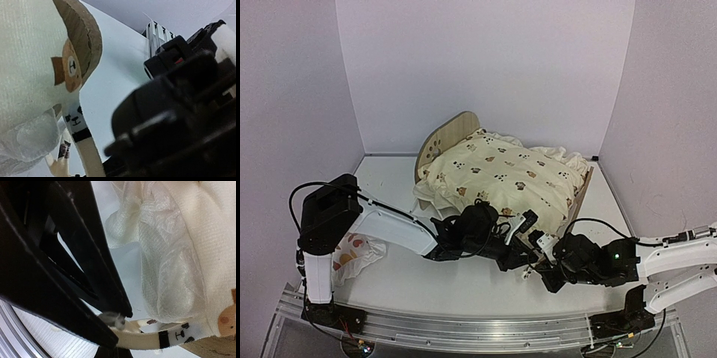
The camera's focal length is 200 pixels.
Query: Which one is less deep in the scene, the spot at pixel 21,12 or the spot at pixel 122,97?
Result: Going with the spot at pixel 21,12.
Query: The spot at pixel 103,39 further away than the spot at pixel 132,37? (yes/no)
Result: No.
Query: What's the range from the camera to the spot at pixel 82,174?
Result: Close to 207 mm.
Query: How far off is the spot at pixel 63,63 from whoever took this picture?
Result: About 82 mm.
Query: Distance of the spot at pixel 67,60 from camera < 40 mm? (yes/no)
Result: No.
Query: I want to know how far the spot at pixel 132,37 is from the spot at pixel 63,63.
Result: About 379 mm, straight-line.
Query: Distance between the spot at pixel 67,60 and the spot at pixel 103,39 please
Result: Straight line: 305 mm.
